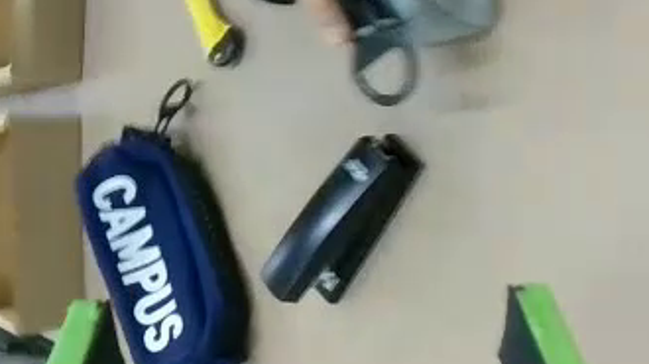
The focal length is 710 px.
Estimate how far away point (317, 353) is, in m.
0.47
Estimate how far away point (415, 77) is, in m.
0.41
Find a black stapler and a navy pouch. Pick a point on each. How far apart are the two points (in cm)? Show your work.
Black stapler: at (321, 252), depth ≈ 41.4 cm
Navy pouch: at (156, 229), depth ≈ 56.7 cm
Offset in the image plane ≈ 12.4 cm
Depth offset = 56.7 - 41.4 = 15.3 cm
Straight-line distance = sqrt(offset in the image plane^2 + depth offset^2) = sqrt(12.4^2 + 15.3^2) = 19.7 cm
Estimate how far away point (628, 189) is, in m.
0.31
